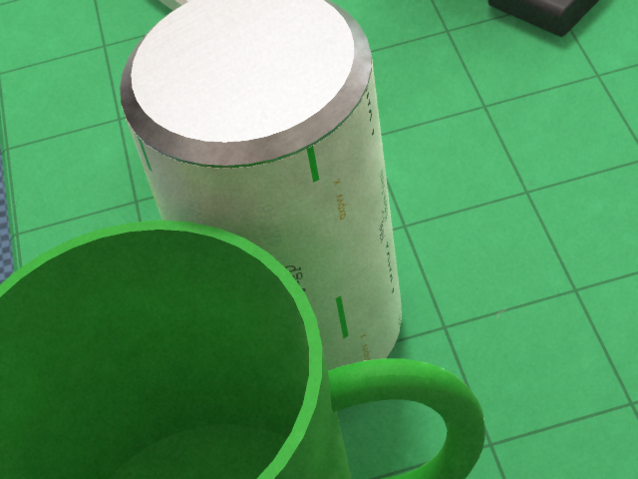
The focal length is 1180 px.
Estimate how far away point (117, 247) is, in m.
0.301
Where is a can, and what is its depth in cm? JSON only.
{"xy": [275, 151], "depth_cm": 28.6}
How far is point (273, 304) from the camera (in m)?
0.300
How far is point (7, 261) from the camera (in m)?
1.501
